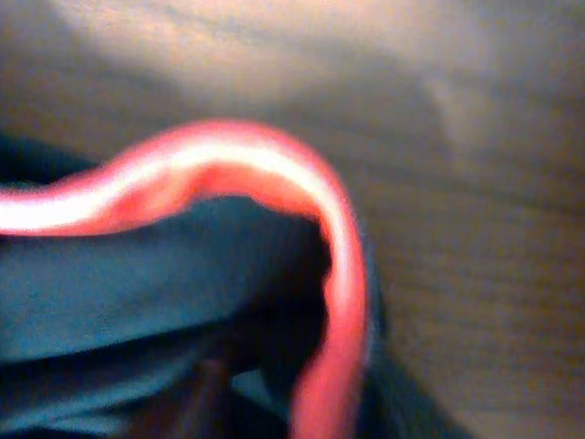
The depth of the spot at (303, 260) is 104 millimetres.
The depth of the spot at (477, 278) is 105 millimetres.
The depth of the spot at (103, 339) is 109 millimetres.
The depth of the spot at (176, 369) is 106 millimetres.
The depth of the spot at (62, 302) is 110 millimetres.
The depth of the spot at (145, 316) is 108 millimetres.
